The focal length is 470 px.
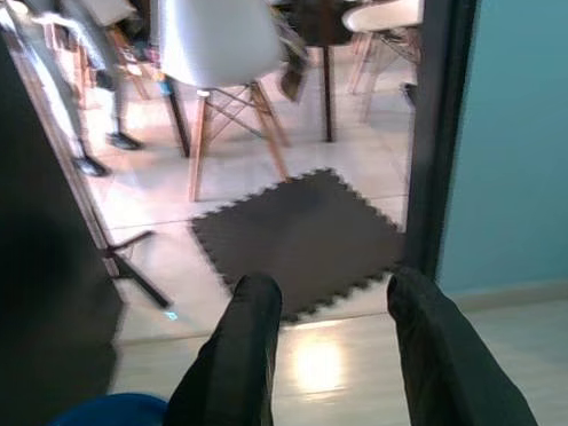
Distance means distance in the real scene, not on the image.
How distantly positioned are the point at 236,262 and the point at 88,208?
1.318 feet

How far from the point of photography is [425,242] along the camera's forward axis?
1002mm

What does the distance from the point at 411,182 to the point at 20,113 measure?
776mm

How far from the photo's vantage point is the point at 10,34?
2.861 feet

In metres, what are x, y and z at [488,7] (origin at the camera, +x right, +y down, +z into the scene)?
(0.320, -0.322, 0.725)

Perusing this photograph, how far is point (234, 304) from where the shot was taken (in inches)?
4.40

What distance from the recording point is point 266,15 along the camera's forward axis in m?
1.297

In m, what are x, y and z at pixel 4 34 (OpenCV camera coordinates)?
(-0.485, -0.309, 0.837)

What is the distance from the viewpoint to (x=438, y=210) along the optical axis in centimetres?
93.9

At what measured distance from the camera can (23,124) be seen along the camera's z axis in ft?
2.809

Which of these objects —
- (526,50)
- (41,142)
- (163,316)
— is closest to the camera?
(526,50)

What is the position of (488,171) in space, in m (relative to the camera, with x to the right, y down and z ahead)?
(0.394, -0.080, 0.890)

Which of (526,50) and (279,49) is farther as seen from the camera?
(279,49)

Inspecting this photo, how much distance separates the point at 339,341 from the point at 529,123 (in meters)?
0.608

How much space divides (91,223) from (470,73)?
0.876 meters

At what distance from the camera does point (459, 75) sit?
779 millimetres

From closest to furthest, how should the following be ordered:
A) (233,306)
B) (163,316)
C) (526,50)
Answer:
(233,306), (526,50), (163,316)

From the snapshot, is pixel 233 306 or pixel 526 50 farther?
pixel 526 50

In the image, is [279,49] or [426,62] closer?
[426,62]

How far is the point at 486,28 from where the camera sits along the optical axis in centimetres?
74.4

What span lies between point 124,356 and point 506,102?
97.7 centimetres

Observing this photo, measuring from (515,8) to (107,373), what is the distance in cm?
105.8

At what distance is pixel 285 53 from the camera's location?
4.680 ft
